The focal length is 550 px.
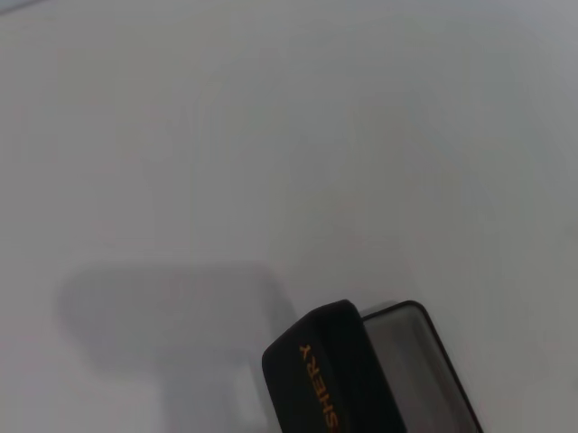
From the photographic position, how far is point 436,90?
1.023ft

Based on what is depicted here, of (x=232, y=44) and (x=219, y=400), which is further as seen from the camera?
(x=232, y=44)

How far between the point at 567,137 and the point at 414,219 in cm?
9.7

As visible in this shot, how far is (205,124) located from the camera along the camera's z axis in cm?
30.5

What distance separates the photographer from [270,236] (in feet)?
0.919

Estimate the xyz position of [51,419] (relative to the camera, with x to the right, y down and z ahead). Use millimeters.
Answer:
(-101, 88, 243)

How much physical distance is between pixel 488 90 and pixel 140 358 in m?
0.233

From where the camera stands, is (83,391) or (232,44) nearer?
(83,391)

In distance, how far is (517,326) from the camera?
26.2 centimetres

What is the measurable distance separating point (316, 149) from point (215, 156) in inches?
2.17

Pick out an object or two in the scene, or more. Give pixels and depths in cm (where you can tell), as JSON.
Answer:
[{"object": "lid", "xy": [329, 383]}, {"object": "tray", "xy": [420, 356], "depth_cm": 24.7}]

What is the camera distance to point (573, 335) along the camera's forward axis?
260mm

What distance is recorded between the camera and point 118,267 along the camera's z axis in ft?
0.890

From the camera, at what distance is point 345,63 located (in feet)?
1.049

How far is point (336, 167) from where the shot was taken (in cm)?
29.5

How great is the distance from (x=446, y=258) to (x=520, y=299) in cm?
3.9

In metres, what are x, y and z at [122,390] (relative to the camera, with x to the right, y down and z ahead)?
(-0.072, 0.077, 0.248)
